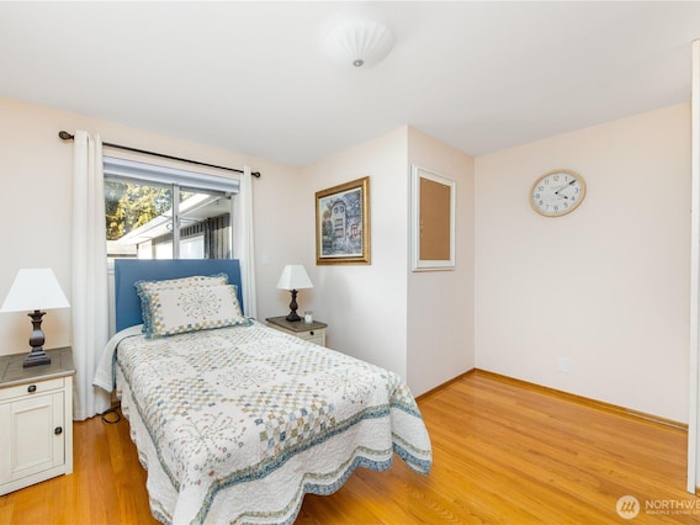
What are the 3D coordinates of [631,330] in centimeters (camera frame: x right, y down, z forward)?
(219, 53, 251)

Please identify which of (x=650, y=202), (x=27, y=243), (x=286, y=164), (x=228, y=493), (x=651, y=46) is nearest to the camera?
(x=228, y=493)

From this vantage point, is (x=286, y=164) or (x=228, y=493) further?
(x=286, y=164)

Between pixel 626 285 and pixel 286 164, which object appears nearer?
pixel 626 285

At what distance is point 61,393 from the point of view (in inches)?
63.6

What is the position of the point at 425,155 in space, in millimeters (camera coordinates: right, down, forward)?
(662, -948, 2759)

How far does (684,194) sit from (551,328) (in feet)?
4.45

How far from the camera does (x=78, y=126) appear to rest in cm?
223

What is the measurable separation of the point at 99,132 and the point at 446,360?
3.60 meters

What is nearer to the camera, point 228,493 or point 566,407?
point 228,493

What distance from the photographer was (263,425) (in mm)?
1137

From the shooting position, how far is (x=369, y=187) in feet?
9.36

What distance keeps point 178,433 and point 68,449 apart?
3.96 ft

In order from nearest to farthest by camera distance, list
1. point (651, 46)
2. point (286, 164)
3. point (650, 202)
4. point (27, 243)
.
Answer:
point (651, 46) → point (27, 243) → point (650, 202) → point (286, 164)

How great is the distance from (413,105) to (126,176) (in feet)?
7.96

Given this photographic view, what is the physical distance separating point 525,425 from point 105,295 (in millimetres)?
3328

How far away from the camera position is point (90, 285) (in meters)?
2.20

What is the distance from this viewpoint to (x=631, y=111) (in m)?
2.41

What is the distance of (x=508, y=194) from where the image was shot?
3156 mm

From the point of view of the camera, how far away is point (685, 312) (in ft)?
7.50

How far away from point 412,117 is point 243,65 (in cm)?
130

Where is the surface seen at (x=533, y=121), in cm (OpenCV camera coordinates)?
(146, -114, 255)

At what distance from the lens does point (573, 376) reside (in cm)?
278
